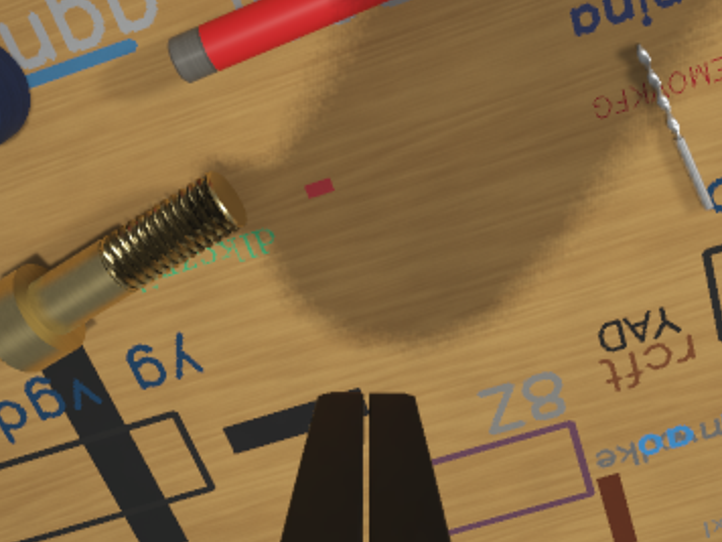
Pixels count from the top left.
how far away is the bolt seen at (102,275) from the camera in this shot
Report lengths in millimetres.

246 millimetres

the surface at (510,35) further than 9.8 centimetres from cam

yes

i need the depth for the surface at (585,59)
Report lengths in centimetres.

24.5 centimetres

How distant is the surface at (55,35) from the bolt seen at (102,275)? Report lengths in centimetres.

7.2 centimetres

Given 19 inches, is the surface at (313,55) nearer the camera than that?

yes

